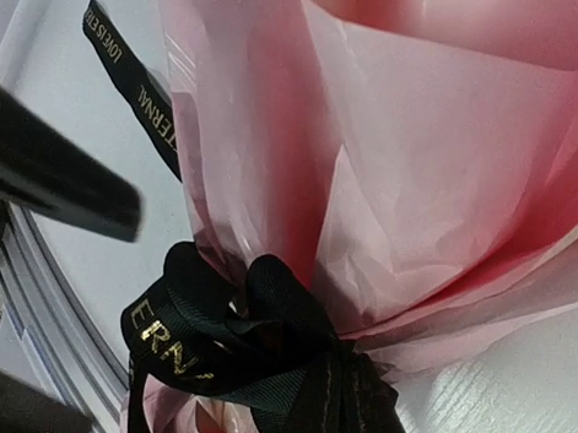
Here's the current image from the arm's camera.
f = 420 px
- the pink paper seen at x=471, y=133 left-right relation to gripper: right
